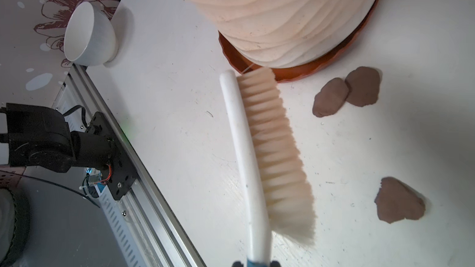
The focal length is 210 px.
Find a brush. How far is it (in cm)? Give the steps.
Pixel: (273, 177)
Edges: (246, 205), (313, 199)
Apparent size = sqrt((313 - 246)^2 + (205 - 199)^2) = 67 px
Physical size ≈ 2.8 cm
Depth = focal length * physical size / apparent size = 210 * 2.8 / 67 = 8.8 cm
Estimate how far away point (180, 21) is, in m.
0.384
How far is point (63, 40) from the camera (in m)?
0.515
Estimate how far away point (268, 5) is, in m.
0.156
